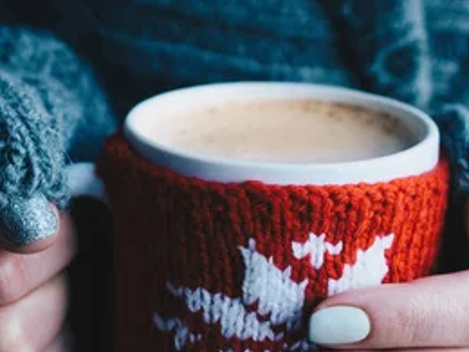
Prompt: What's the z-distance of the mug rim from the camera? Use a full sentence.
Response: Along the camera's viewing axis, the mug rim is 386mm out.

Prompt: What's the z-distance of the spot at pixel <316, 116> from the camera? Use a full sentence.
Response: Along the camera's viewing axis, the spot at pixel <316, 116> is 452mm out.

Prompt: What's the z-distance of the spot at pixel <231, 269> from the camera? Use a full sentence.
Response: Along the camera's viewing axis, the spot at pixel <231, 269> is 390mm out.

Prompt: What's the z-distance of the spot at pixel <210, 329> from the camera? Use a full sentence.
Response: Along the camera's viewing axis, the spot at pixel <210, 329> is 397mm out.

